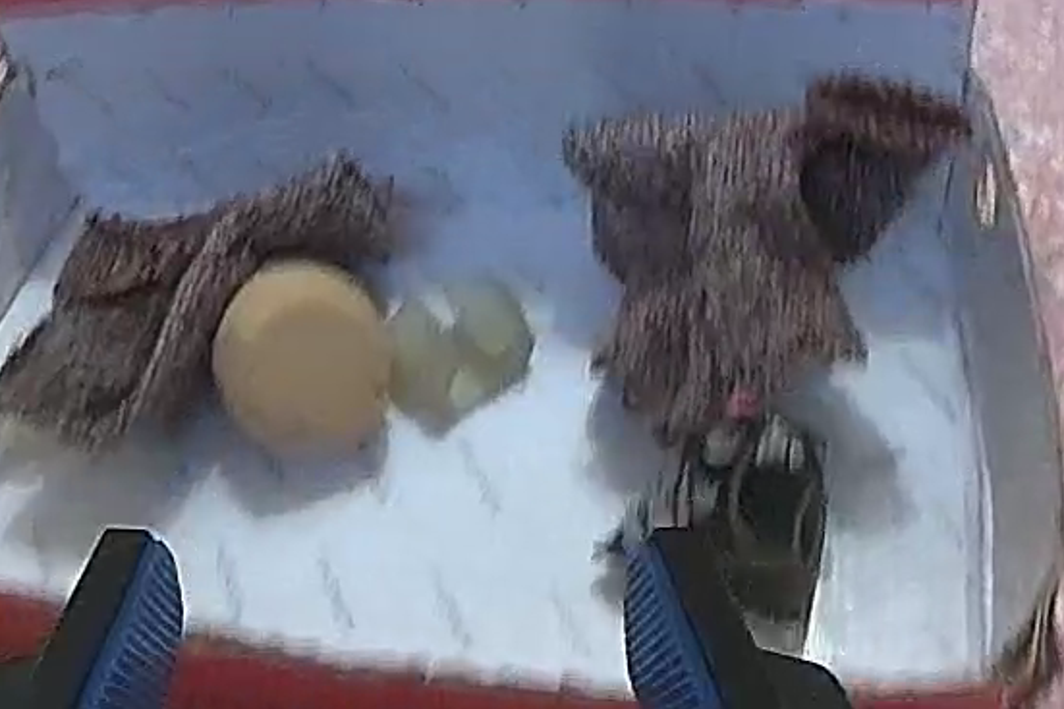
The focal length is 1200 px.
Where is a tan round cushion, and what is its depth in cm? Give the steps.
Position in the image: (306, 354)
Endpoints: (302, 261), (302, 453)
Span in pixels = 453 - 261 = 192 px
Real span ≈ 4.5 cm
Distance from the camera = focal length · real span / span in pixels = 1200 · 4.5 / 192 = 28.1 cm
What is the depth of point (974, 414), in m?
0.259
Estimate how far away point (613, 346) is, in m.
0.265
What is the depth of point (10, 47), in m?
0.342
